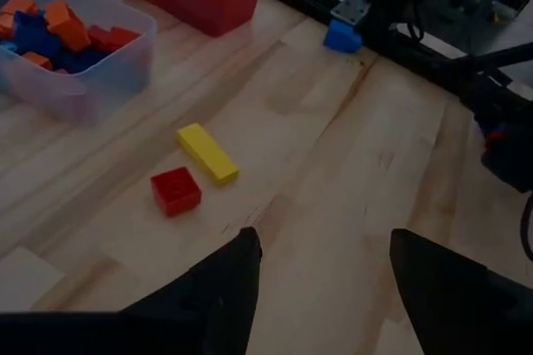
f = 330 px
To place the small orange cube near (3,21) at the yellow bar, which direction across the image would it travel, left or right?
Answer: Right
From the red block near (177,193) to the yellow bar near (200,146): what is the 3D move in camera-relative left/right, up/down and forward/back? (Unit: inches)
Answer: Right: 0.2 in / up: 1.8 in / forward: 1.9 in
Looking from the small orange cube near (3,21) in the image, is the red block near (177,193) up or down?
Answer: Down
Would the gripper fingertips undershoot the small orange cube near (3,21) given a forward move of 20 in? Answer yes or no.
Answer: No
